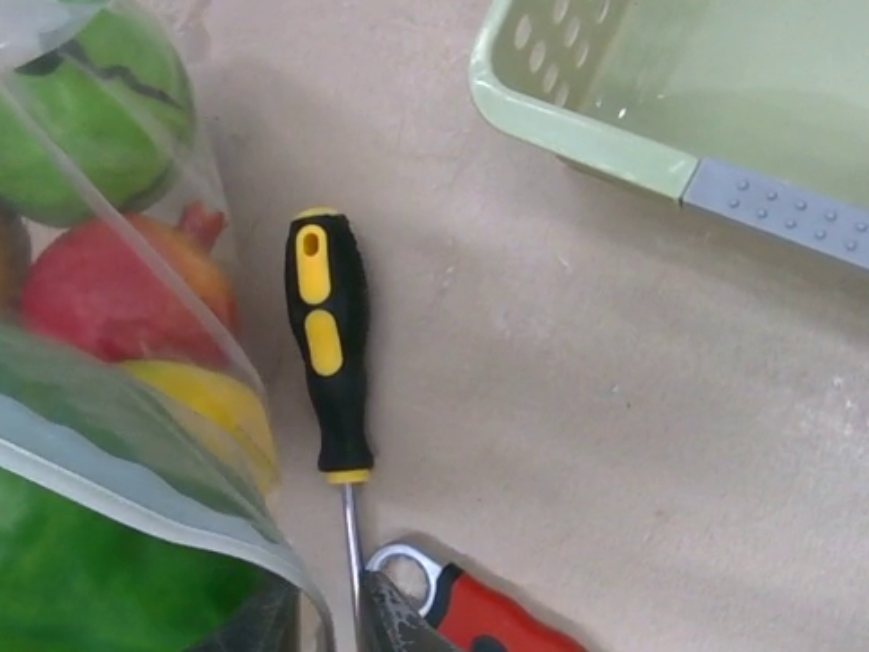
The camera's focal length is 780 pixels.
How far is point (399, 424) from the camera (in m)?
0.301
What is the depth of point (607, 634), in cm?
26.6
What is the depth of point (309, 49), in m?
0.321
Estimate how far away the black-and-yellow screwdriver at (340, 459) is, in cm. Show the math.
Actual size ≈ 15.2 cm
Edges: (320, 208), (352, 602)
Size in pixels = √((352 − 320)² + (602 − 208)²) = 395 px
Depth = focal length × actual size / size in pixels = 780 × 15.2 / 395 = 30.0 cm
